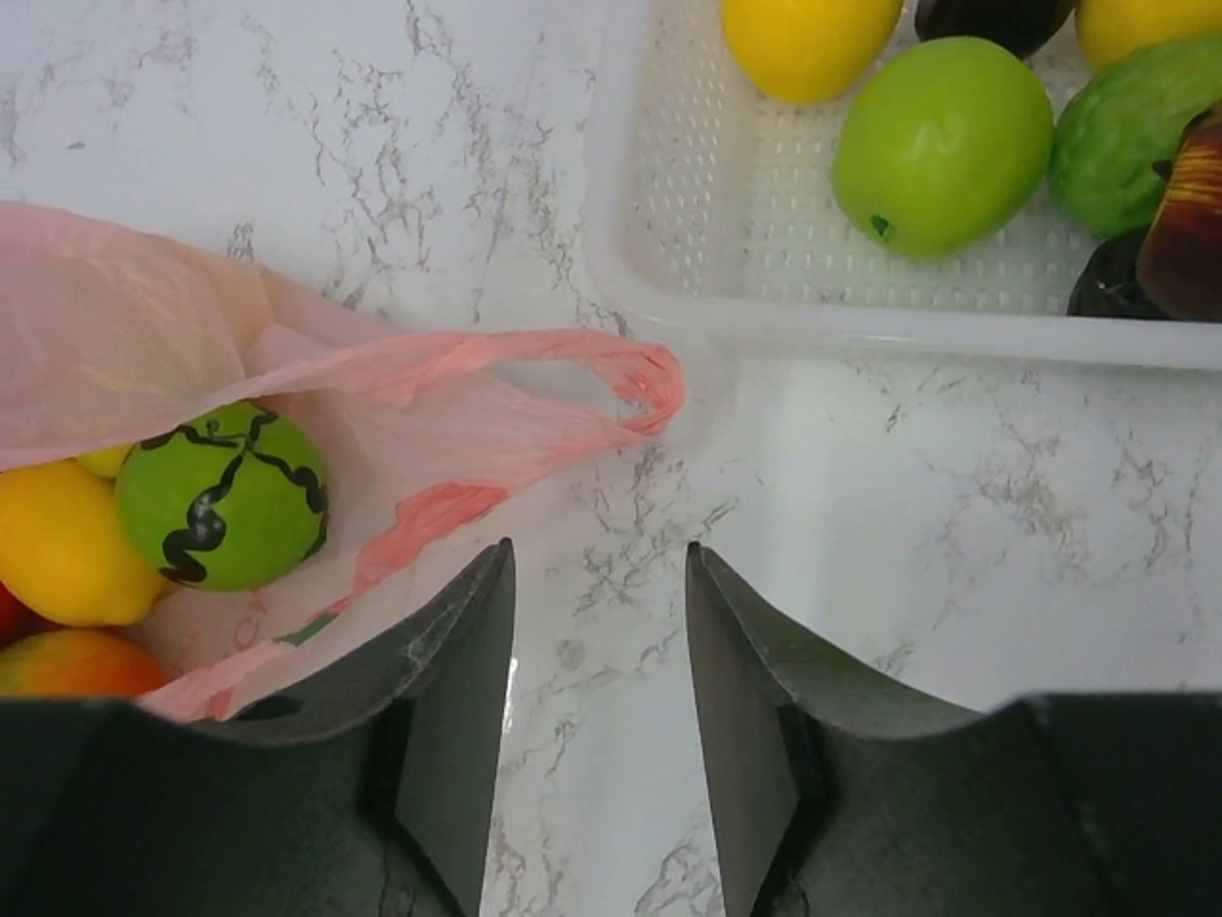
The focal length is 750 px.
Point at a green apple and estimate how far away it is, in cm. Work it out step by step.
Pixel: (944, 151)
Endpoints: (873, 77), (1010, 215)
Span in pixels = √((1010 − 873)² + (215 − 77)²) = 194 px
Physical span ≈ 7.6 cm
Depth = focal length × physical span ÷ span in pixels = 750 × 7.6 ÷ 194 = 29.4 cm
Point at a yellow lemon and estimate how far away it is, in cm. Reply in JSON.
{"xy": [1114, 27], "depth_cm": 30.8}
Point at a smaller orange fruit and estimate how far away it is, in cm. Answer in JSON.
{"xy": [79, 660], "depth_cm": 31.0}
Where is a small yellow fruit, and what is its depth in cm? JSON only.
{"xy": [107, 467], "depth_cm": 31.7}
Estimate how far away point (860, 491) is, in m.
0.318
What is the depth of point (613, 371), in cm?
30.5
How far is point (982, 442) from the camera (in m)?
0.315
